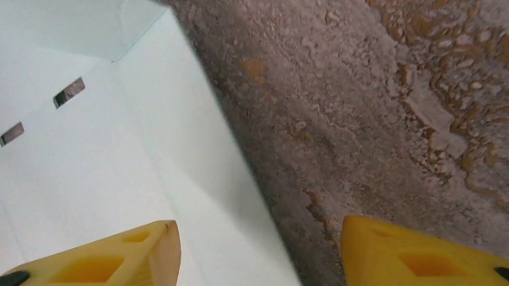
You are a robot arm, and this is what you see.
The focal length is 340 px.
Counting only the direction the gripper points, the card at 92,159 is ahead of the jaw tips by 1.9 inches.
In the photo, the card at 92,159 is found to the left of the gripper.
